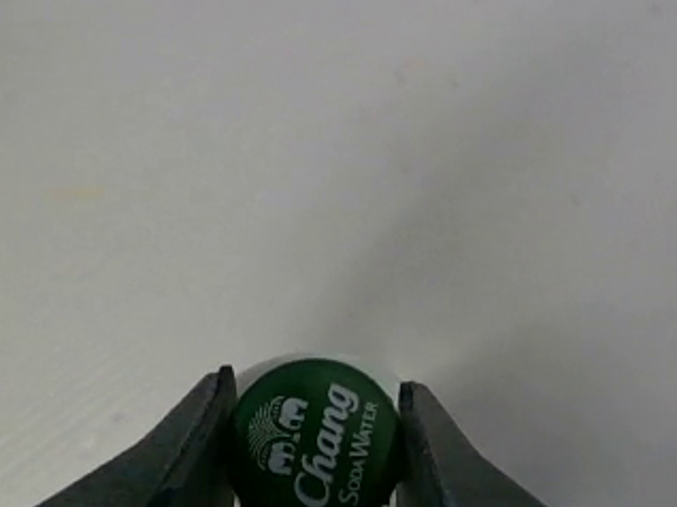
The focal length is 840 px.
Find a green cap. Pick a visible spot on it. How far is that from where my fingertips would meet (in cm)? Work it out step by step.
Where the fingertips would meet: at (323, 398), depth ≈ 14.9 cm
Green cap: at (314, 422), depth ≈ 12.2 cm
Forward = object depth − fingertip depth = 12.2 − 14.9 = -2.7 cm
Right of the fingertips ≈ 0.0 cm
Down from the fingertips ≈ 0.0 cm
Distance = √(forward² + right² + down²) = √((-2.7)² + 0.0² + 0.0²) = 2.7 cm
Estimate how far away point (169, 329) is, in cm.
33.2
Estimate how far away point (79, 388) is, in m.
0.327
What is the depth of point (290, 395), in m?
0.125
